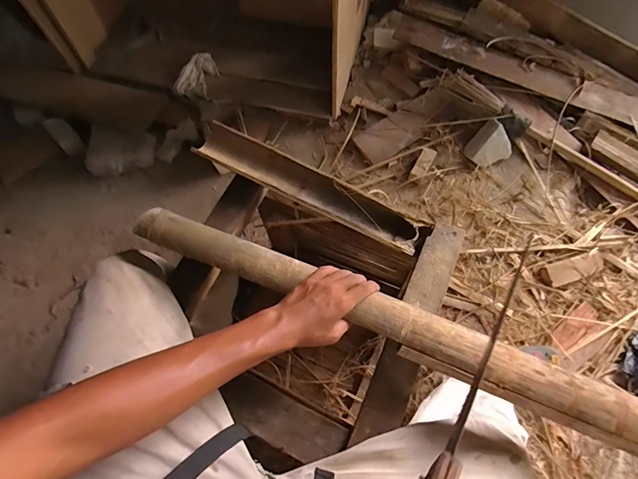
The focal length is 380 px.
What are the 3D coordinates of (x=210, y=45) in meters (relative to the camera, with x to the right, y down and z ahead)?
(-0.422, -0.753, 1.475)

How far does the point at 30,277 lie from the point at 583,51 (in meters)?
1.897

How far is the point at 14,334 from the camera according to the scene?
989 mm

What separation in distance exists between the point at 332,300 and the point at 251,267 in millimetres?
134

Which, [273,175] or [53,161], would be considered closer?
[273,175]

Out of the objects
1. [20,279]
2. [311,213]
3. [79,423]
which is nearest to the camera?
[79,423]

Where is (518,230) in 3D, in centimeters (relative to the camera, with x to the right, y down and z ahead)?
(58.6, -2.7, 112.0)

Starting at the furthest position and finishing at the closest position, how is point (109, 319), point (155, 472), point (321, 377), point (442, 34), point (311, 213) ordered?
point (442, 34)
point (321, 377)
point (311, 213)
point (109, 319)
point (155, 472)

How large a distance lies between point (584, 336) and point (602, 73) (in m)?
0.866

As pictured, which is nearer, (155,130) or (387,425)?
(387,425)

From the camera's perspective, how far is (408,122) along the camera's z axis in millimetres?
1242

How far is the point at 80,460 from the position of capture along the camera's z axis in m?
0.314

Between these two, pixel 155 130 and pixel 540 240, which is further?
pixel 155 130

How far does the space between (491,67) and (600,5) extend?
1.447 ft

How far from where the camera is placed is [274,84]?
131.5 cm

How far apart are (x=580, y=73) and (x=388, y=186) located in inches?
29.10

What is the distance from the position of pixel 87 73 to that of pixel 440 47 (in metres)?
1.200

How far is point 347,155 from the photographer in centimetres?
123.1

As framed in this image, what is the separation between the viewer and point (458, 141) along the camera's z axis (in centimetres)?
121.4

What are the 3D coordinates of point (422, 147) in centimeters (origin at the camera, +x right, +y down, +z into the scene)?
(32.9, -29.0, 120.7)

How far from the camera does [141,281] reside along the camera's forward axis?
0.571 m

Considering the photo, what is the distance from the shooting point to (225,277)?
2.776 ft

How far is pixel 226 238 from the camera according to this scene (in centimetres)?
56.2
